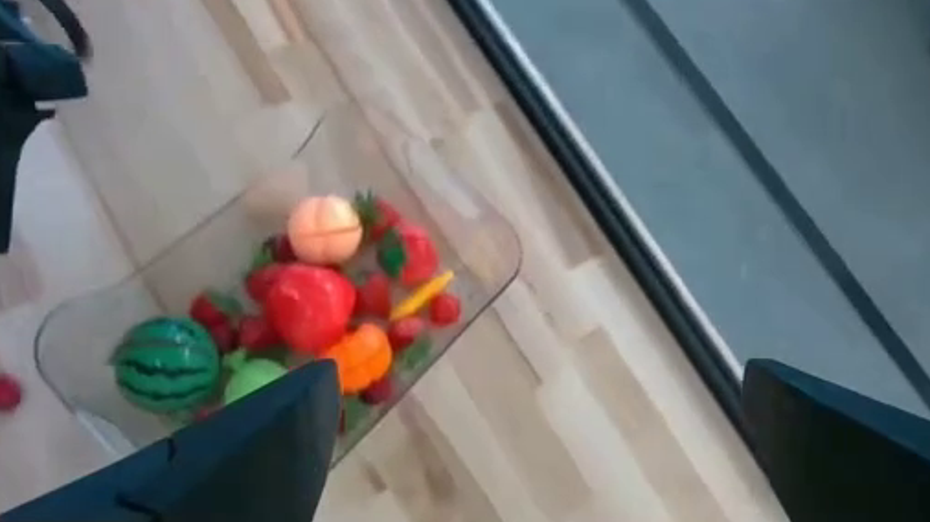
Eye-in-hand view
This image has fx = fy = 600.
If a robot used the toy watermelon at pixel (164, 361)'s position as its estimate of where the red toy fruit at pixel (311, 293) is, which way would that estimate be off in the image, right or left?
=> Left
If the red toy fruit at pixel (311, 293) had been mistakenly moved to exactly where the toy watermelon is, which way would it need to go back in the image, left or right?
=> Right
